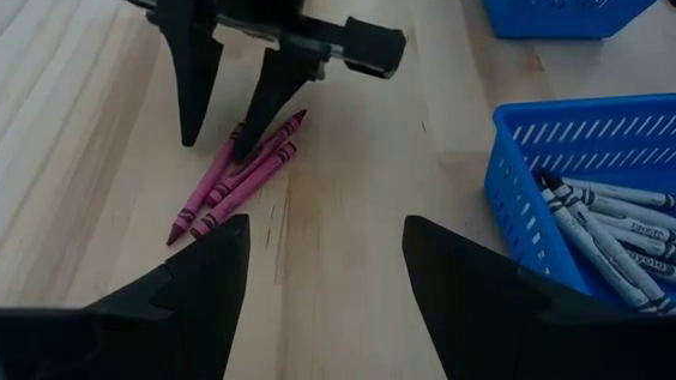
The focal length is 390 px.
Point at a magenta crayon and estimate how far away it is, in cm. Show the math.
Location: (283, 154)
Endpoints: (196, 236), (294, 145)
Apparent size = √((294 - 196)² + (236 - 145)²) = 134 px
Physical size ≈ 8.1 cm
Distance from the camera = focal length × physical size / apparent size = 390 × 8.1 / 134 = 23.6 cm
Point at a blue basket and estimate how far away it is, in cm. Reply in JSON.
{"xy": [554, 7], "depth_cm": 27.6}
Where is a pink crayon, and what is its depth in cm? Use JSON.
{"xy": [229, 182], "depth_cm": 23.2}
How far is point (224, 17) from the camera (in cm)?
21.8
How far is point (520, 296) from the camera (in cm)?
6.3
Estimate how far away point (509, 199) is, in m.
0.193
